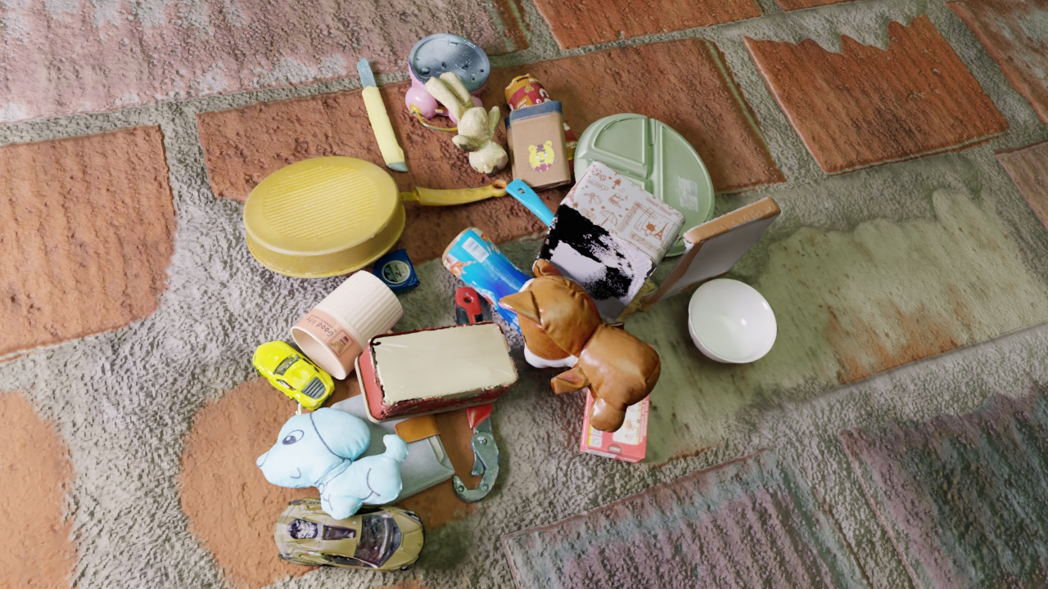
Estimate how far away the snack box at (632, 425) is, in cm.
93.5
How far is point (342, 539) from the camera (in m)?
0.768
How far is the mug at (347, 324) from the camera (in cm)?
88.8
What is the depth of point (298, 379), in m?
0.859
